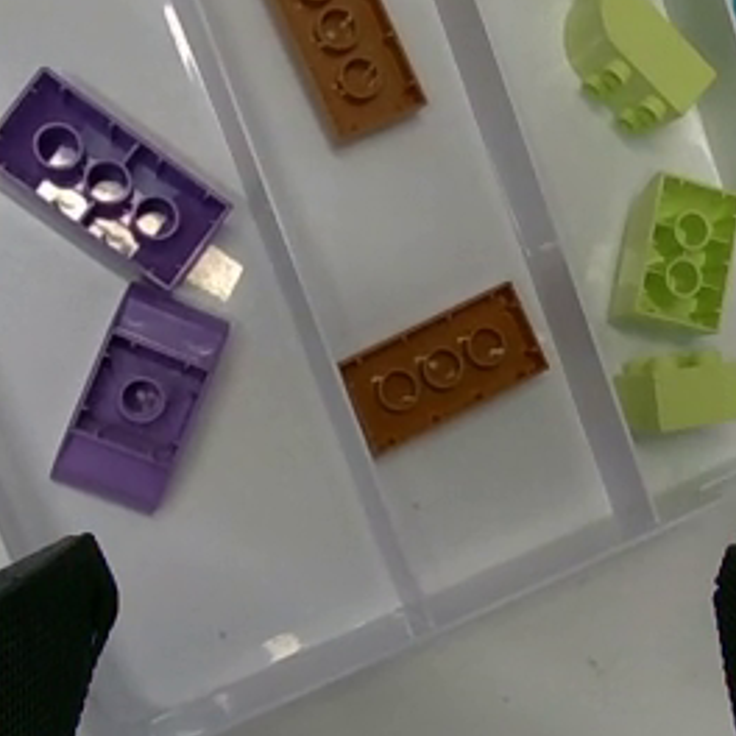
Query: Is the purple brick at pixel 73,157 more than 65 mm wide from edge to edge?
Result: no
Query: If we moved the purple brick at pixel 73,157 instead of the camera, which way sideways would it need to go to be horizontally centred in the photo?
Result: right
